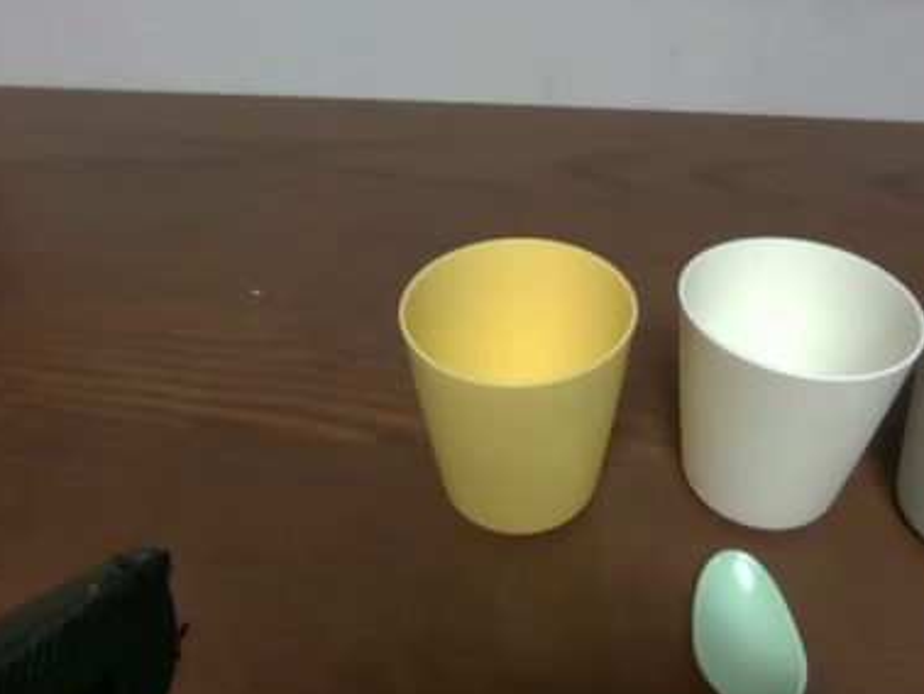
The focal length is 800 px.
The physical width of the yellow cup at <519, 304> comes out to 6.6 cm.
